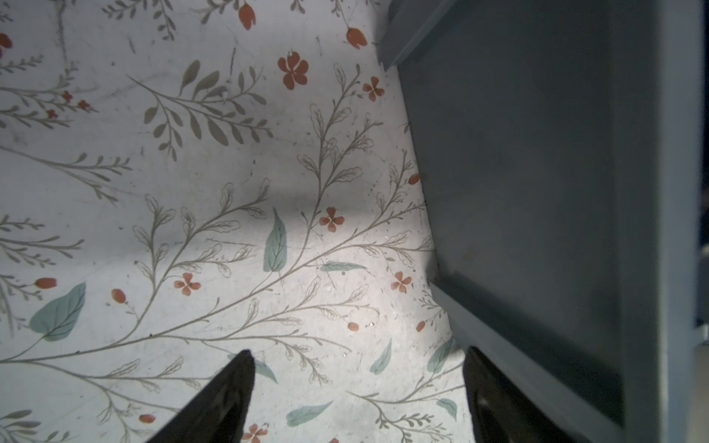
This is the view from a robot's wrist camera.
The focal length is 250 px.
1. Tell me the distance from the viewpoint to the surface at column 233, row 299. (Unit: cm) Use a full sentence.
The z-distance from the camera to the surface at column 233, row 299 is 14.6 centimetres.
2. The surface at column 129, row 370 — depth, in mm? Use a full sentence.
Relative to the camera, the surface at column 129, row 370 sits at a depth of 139 millimetres.
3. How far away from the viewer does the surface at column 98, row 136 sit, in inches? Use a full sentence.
Seen from the camera, the surface at column 98, row 136 lies at a depth of 4.7 inches.
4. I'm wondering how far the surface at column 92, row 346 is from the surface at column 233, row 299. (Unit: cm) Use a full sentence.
Going straight from the surface at column 233, row 299 to the surface at column 92, row 346 covers 7.4 centimetres.
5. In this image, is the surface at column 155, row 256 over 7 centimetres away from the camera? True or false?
True
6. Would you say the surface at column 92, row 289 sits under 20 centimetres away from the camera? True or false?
True
